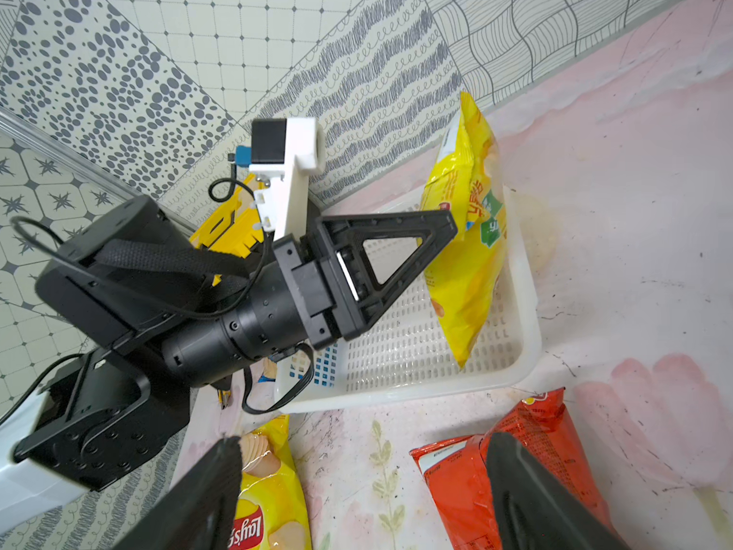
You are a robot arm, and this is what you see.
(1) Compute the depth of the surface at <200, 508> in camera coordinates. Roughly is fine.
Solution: 77 mm
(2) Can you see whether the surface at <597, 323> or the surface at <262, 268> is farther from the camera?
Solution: The surface at <597, 323>
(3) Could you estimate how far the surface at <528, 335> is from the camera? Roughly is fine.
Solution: 282 mm
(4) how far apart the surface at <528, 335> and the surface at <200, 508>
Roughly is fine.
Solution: 273 mm
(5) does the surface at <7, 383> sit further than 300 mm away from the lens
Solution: Yes
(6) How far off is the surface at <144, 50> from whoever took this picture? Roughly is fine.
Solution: 566 mm
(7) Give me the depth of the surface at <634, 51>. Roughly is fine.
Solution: 462 mm
